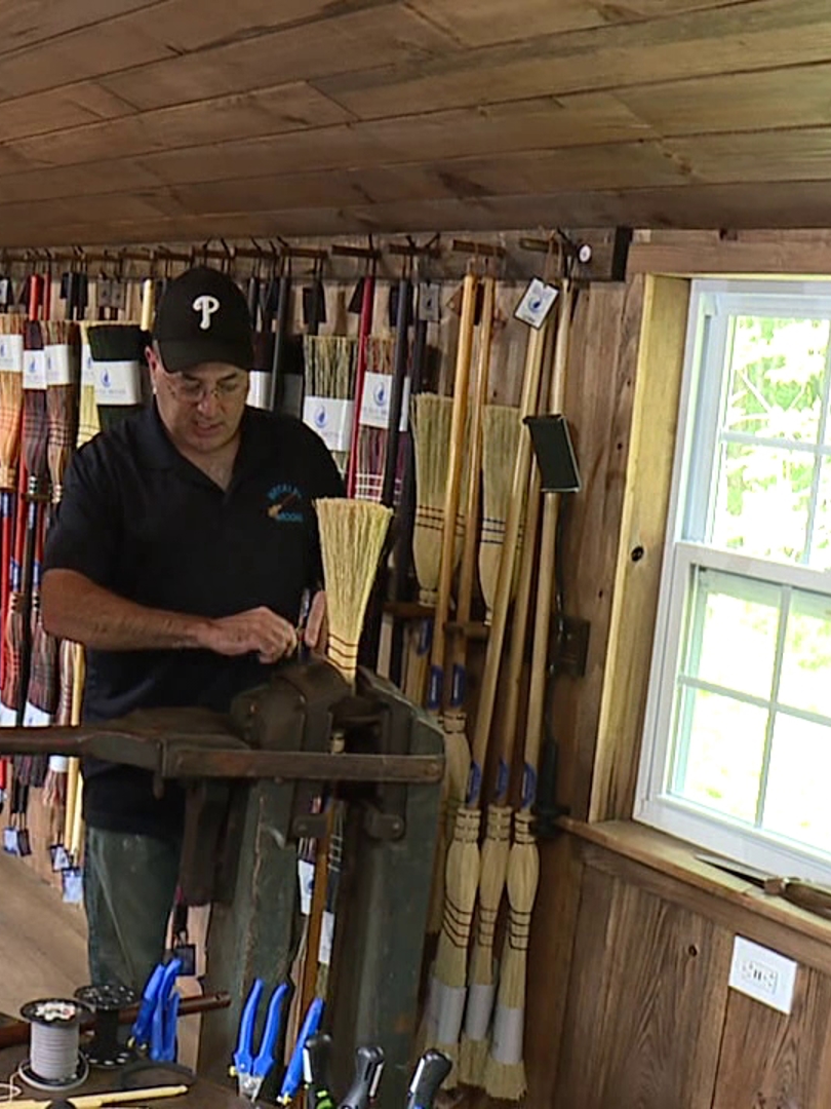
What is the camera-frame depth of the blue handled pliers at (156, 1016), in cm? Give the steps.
Edge pixels: (167, 959), (160, 1062)
True size parallel to the image plane ≈ 11.0 cm
Apparent size = √((167 − 160)² + (1062 − 959)²) = 103 px
Focal length ≈ 1620 px
Depth = focal length × true size / apparent size = 1620 × 11.0 / 103 = 173.0 cm
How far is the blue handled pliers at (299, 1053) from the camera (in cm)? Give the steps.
Edge pixels: (322, 997), (286, 1104)
True size parallel to the image plane ≈ 11.5 cm
Apparent size = √((322 − 286)² + (1104 − 997)²) = 113 px
Depth = focal length × true size / apparent size = 1620 × 11.5 / 113 = 164.9 cm
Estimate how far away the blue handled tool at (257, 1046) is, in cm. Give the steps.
Edge pixels: (277, 983), (253, 1099)
True size parallel to the image plane ≈ 12.6 cm
Apparent size = √((277 − 253)² + (1099 − 983)²) = 118 px
Depth = focal length × true size / apparent size = 1620 × 12.6 / 118 = 173.0 cm
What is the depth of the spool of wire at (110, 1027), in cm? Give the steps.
Edge pixels: (106, 984), (106, 1069)
True size parallel to the image plane ≈ 8.9 cm
Apparent size = 1069 − 984 = 85 px
Depth = focal length × true size / apparent size = 1620 × 8.9 / 85 = 169.6 cm
